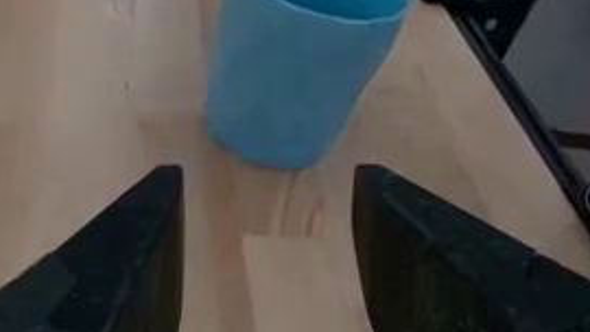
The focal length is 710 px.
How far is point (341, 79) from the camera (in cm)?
32.4
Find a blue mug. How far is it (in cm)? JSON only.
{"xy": [341, 25], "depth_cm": 29.9}
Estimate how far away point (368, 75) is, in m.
0.334
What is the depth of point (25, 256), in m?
0.289
